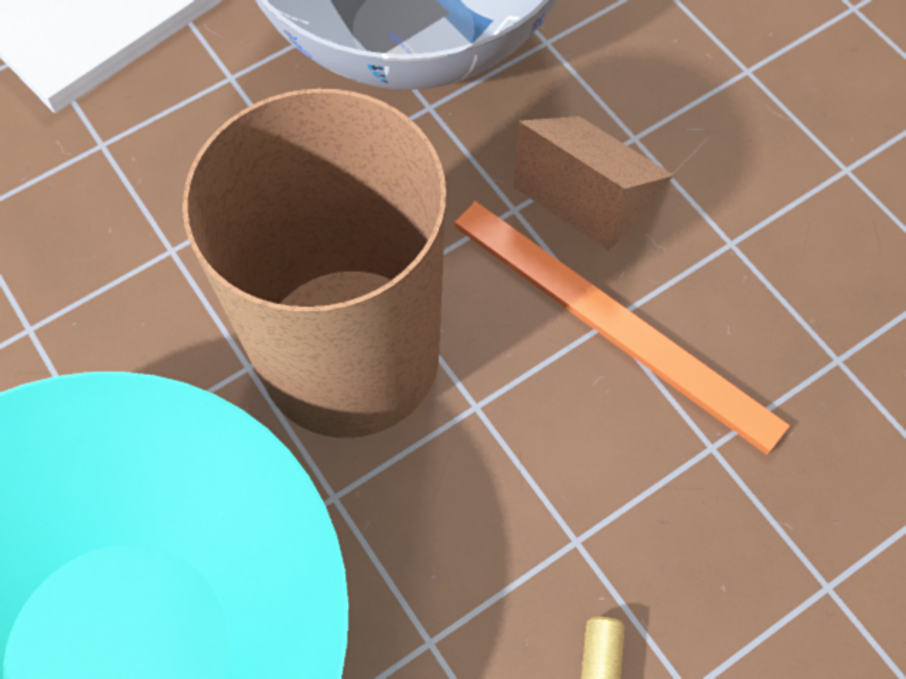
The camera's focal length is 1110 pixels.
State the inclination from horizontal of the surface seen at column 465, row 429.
around 0°
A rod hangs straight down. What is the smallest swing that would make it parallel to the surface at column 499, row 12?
around 46°
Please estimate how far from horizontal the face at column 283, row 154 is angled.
around 88°
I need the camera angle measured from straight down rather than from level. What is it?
around 25°
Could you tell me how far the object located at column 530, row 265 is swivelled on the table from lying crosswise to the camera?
around 40°
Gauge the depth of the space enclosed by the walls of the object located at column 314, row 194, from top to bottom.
around 95 mm
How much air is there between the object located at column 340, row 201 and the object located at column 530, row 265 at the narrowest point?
around 31 mm
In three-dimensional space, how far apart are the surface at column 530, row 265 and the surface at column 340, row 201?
around 75 mm
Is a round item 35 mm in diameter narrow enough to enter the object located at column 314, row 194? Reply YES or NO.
YES
